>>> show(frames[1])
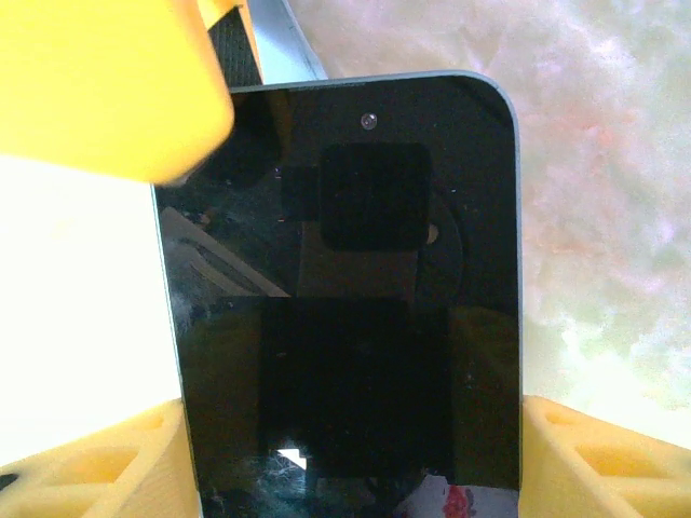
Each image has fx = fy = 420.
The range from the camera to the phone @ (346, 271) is 8.3 cm.
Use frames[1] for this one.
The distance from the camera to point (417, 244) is 8.2 cm.
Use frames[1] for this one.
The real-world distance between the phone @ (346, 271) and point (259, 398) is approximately 3.2 cm.
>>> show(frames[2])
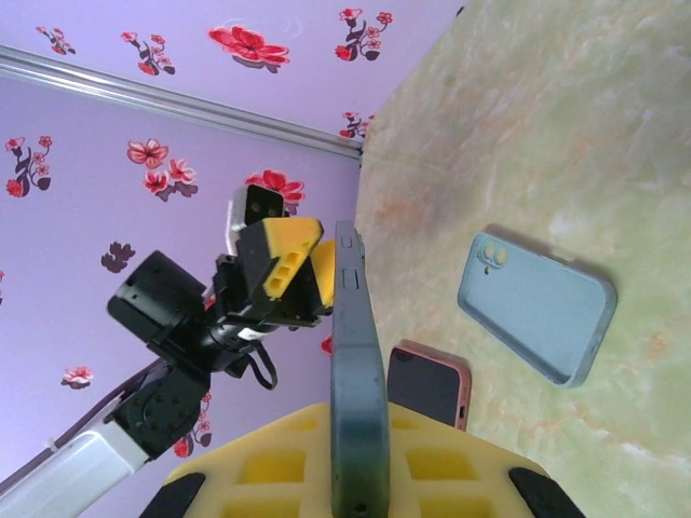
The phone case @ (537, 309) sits 30.5 cm from the camera.
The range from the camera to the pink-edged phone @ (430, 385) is 40.7 cm.
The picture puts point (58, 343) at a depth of 68.4 cm.
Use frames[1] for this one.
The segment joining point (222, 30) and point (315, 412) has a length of 8.7 cm.
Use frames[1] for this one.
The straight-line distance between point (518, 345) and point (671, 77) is 17.1 cm.
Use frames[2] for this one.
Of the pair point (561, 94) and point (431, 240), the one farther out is point (431, 240).
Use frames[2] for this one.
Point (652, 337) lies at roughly 22.4 cm from the camera.
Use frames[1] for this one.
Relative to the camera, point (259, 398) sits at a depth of 8.6 cm.
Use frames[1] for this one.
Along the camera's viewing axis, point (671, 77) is 17.9 cm out.
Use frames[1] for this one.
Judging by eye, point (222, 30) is 9.5 cm from the camera.
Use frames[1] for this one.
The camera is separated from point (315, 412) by 8.6 cm.
